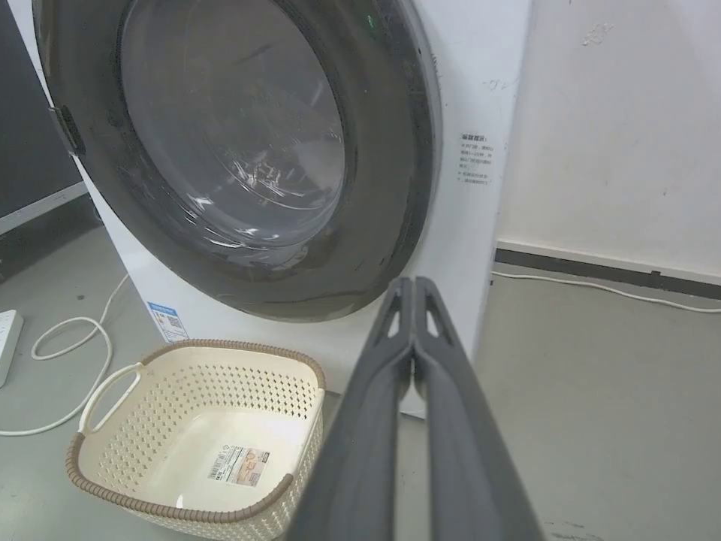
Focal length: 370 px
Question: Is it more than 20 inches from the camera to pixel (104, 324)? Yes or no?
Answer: Yes.

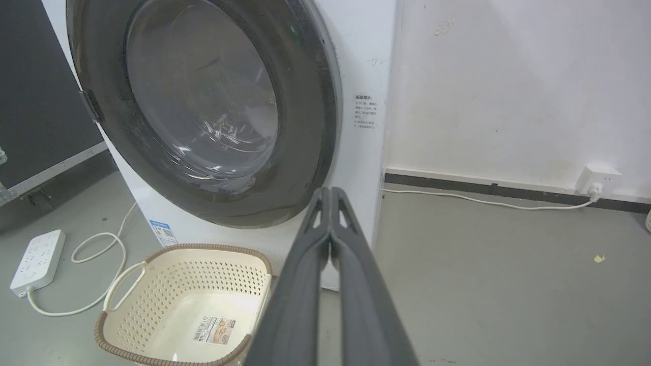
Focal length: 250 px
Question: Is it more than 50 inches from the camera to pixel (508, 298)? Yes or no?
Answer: No.

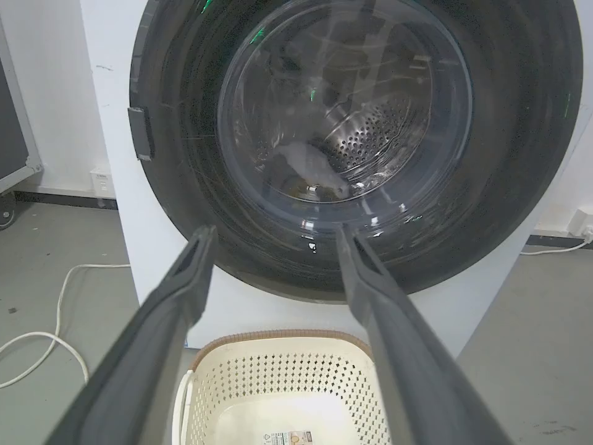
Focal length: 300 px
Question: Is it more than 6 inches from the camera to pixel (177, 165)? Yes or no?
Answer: Yes.

